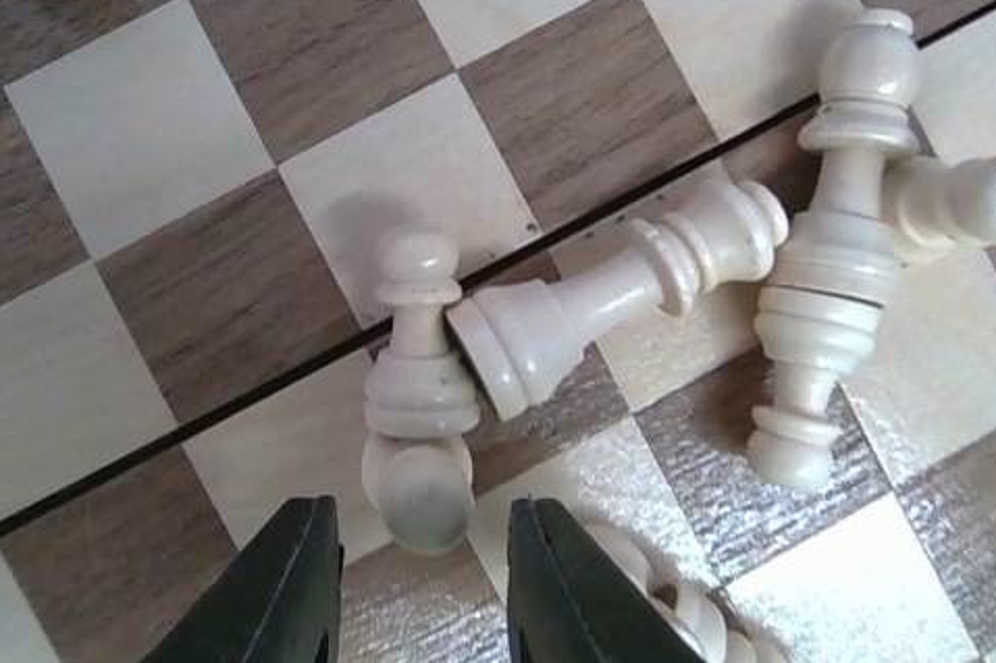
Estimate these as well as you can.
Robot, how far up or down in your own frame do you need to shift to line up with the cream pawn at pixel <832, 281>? Target offset 2.2 cm up.
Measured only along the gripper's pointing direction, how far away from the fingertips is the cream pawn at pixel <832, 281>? Estimated 2.5 cm.
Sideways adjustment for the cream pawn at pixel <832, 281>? Roughly 5.4 cm right for the cream pawn at pixel <832, 281>.
